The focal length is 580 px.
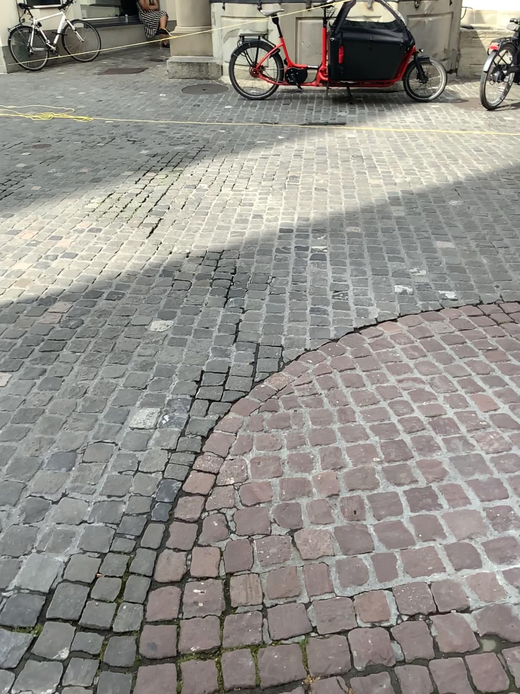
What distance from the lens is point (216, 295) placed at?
10.0ft

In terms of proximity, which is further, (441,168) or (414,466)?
(441,168)

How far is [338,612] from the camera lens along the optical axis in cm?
150

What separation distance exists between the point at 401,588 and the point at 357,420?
2.33 feet

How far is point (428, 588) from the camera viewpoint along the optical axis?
1.55 metres

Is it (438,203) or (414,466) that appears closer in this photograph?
(414,466)

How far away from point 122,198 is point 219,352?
228cm

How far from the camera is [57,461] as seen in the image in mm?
2014

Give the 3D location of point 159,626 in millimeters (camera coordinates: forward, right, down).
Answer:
(1497, -258, 745)

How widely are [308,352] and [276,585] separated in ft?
3.89

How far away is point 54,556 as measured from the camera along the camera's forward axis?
5.52 feet

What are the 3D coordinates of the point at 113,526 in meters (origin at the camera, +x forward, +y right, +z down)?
(1.77, -0.45, 0.57)

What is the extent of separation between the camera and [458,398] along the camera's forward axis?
88.3 inches

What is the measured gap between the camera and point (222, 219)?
13.0 feet

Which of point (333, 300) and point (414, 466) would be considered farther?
point (333, 300)

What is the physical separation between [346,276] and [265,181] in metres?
1.75

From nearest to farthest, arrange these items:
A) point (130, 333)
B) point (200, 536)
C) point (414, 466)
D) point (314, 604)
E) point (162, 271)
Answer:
point (314, 604), point (200, 536), point (414, 466), point (130, 333), point (162, 271)

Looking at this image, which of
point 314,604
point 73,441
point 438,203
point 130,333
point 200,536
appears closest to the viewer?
point 314,604

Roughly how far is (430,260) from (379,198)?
1.10 metres

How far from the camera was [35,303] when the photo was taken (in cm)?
300

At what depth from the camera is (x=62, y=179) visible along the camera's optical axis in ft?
15.7

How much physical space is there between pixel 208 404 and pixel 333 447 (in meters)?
0.54

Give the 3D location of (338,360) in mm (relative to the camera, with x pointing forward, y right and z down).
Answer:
(2518, 349, 92)
